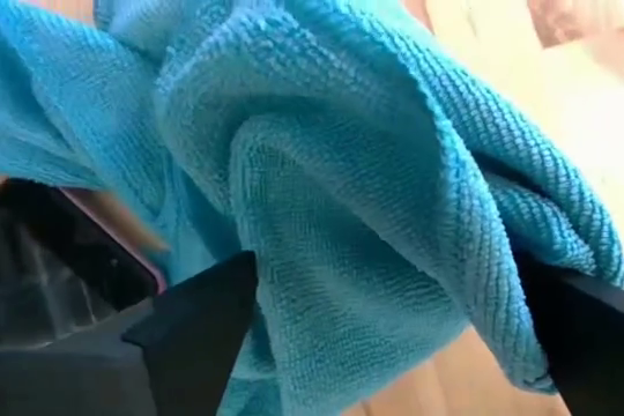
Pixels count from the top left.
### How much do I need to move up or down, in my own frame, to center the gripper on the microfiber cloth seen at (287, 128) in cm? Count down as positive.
-4.2

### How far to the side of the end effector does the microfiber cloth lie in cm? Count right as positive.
-2.8

